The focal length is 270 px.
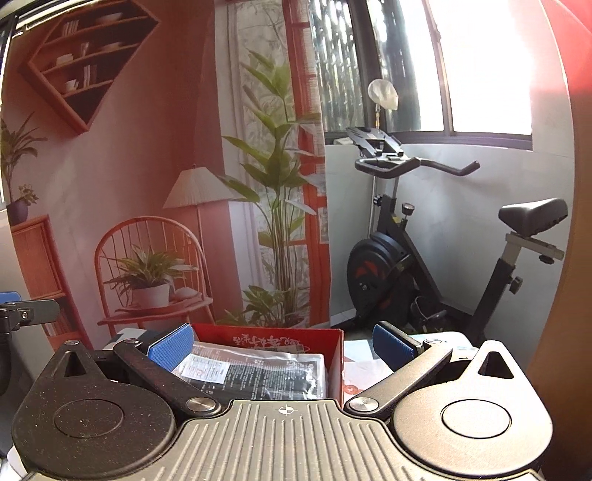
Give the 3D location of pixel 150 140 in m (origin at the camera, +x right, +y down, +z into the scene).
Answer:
(-0.437, -0.387, 0.776)

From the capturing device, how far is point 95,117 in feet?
2.209

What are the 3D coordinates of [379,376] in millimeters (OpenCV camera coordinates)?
(207, 250, 526)

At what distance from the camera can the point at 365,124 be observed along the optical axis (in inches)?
61.56

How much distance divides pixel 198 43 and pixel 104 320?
1.078 meters

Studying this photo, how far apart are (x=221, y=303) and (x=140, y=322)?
0.331 metres

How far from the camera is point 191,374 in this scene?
41.2 centimetres

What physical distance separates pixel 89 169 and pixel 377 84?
1.506m

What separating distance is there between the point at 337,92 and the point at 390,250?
1117 mm

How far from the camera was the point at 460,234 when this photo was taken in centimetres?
106.1

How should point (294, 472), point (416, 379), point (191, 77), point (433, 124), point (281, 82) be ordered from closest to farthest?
point (294, 472), point (416, 379), point (191, 77), point (281, 82), point (433, 124)

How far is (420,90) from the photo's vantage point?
3.949ft

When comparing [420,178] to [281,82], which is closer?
[281,82]

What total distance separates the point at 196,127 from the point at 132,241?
44.4 centimetres

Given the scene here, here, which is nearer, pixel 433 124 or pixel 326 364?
pixel 326 364

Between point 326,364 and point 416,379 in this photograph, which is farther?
point 326,364

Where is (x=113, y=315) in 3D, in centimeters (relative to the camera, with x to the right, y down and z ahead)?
(-64.4, 21.8, 89.2)

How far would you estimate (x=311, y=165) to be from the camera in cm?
101.0

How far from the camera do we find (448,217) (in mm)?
1118

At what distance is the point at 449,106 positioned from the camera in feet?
3.457

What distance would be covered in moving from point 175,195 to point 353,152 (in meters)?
1.003

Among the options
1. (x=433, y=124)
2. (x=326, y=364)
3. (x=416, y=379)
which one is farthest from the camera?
(x=433, y=124)

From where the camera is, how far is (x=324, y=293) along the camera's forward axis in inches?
47.12
